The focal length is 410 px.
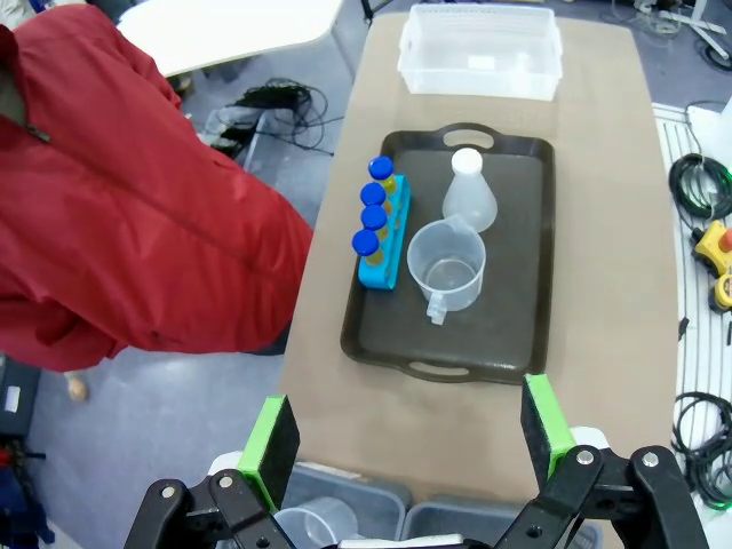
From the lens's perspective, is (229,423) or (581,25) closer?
(581,25)

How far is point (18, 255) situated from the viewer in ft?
1.183

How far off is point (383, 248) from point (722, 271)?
63.8cm

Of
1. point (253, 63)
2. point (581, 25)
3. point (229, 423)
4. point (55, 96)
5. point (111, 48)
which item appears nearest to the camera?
point (55, 96)

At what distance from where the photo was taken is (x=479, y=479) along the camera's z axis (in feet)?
1.670

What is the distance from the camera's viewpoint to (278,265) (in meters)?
0.771

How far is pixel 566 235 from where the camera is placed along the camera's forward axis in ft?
1.915

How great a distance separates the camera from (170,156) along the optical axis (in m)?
0.528

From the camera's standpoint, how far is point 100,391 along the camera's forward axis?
70.93 inches

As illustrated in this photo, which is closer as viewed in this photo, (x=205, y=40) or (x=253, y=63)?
(x=205, y=40)

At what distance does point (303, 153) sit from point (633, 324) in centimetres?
170.3

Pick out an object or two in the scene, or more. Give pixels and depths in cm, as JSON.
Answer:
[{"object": "rack", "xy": [380, 255], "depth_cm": 57.1}]

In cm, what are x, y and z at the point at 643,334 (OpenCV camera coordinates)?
(39.7, 7.7, 50.9)

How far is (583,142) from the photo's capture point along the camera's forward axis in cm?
62.3

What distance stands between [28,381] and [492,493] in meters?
2.663

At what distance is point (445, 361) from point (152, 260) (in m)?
0.431

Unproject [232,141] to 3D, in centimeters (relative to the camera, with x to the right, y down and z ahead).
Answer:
(-64.4, -65.8, 181.2)

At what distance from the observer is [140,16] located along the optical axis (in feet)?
4.325
